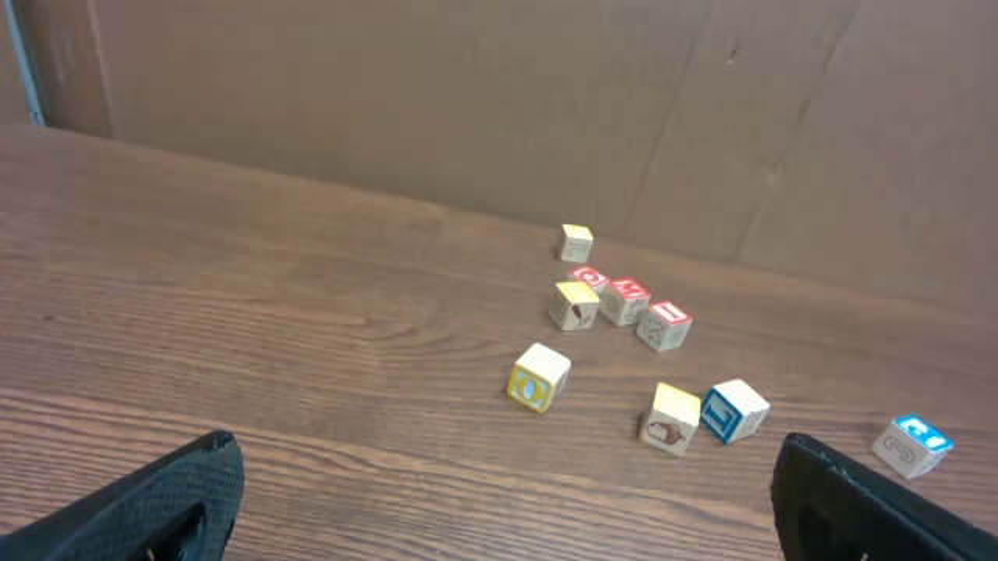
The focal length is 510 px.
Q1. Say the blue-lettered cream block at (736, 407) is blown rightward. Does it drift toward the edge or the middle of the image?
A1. The edge

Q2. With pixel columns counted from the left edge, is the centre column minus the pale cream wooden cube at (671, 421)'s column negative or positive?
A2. Negative

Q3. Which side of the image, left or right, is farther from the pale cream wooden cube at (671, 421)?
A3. Left

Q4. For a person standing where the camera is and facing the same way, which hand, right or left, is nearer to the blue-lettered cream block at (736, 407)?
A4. Right

